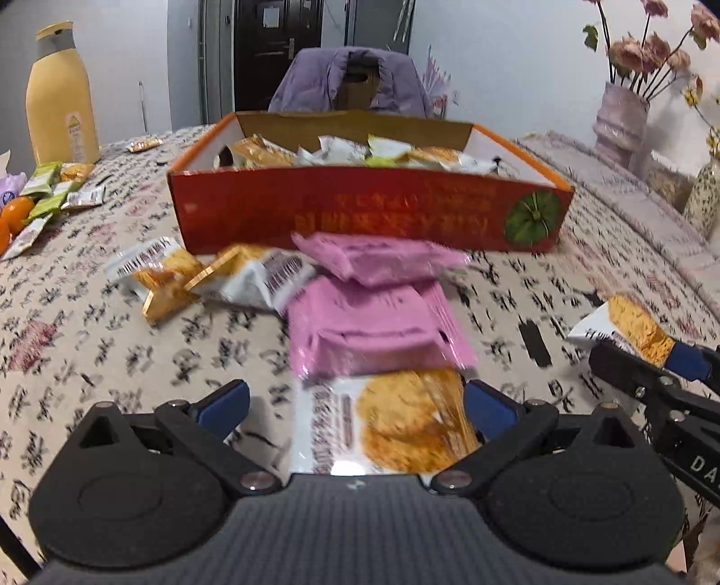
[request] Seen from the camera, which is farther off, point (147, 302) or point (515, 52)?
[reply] point (515, 52)
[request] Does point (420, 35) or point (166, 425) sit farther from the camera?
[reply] point (420, 35)
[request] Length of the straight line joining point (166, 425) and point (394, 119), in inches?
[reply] 16.5
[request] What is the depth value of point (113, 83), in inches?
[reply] 67.6
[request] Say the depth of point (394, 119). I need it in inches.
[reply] 15.2
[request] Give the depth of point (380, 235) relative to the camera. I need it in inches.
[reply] 9.8
